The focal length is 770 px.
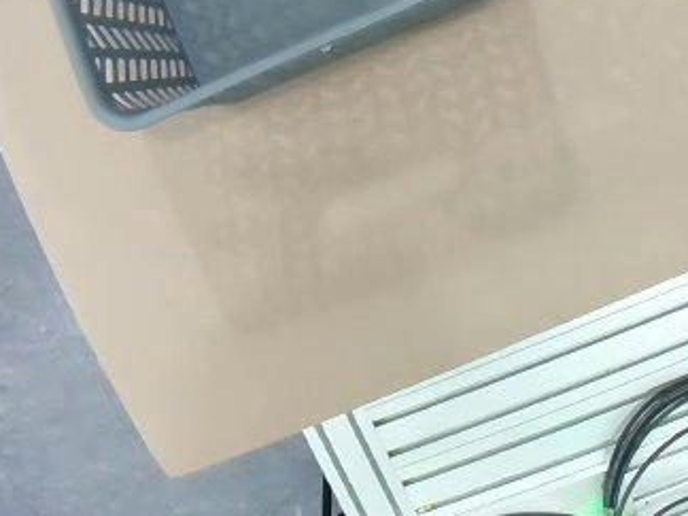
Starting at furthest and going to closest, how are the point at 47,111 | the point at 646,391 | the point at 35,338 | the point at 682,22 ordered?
the point at 35,338
the point at 646,391
the point at 47,111
the point at 682,22

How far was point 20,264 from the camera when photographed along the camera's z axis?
148.5 centimetres

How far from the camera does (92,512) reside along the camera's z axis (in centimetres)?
156.8

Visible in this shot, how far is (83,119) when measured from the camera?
0.47m

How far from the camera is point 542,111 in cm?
42.1

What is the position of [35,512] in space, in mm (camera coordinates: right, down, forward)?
(-719, 563, 1596)

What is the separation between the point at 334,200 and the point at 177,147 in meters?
0.10

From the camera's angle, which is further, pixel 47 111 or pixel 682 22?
pixel 47 111

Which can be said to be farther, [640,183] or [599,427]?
[599,427]

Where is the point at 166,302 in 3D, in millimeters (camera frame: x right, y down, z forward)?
(-113, 27, 481)

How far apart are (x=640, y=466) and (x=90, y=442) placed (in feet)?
4.10

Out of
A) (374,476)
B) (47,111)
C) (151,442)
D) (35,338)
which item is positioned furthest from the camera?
(35,338)

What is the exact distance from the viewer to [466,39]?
421 millimetres

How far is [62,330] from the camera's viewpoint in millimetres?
1496

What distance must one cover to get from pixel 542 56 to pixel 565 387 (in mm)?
288

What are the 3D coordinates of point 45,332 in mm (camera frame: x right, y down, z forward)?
(-619, 144, 1504)

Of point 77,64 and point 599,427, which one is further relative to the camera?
point 599,427

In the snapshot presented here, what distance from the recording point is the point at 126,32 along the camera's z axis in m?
0.38

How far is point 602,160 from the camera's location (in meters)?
0.42

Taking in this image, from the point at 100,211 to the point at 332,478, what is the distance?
31.0cm

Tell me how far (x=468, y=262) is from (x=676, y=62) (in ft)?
0.56

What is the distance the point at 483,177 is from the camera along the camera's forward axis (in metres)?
0.43

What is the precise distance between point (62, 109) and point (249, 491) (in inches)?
46.01
